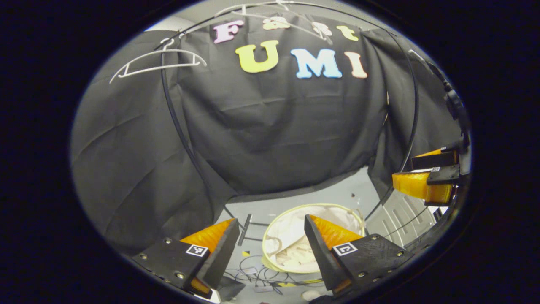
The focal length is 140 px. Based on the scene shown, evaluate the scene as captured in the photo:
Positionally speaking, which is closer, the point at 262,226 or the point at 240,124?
the point at 240,124

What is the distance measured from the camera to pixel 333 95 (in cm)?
77.0

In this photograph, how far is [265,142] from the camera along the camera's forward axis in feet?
3.084

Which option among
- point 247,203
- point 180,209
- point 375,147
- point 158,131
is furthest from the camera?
point 247,203

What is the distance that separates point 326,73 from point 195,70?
0.926 meters

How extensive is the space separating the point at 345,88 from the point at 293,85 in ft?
1.274

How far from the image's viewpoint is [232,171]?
42.30 inches

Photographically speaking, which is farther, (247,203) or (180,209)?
(247,203)

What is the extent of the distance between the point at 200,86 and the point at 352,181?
1.645 meters

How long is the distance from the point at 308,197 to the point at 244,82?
3.931 ft

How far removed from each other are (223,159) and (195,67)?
851mm

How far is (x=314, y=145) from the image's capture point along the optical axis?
0.950 m

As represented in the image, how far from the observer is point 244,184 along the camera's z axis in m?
1.172

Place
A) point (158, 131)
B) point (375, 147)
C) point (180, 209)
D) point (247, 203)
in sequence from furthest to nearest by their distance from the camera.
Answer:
point (247, 203)
point (375, 147)
point (180, 209)
point (158, 131)

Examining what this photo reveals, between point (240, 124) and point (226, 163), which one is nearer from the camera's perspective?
point (240, 124)

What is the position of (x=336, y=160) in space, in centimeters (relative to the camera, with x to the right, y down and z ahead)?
(55.1, 6.2, 101.0)

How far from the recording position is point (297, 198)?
1.189 metres

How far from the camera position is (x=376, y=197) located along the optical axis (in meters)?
0.992

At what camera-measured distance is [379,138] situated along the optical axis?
0.852 metres

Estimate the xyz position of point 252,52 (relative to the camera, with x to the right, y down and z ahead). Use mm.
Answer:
(-116, -792, 664)

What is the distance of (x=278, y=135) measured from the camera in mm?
916

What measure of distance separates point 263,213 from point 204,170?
68.6cm

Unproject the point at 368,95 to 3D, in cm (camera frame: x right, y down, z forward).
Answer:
(77.8, -51.5, 73.7)
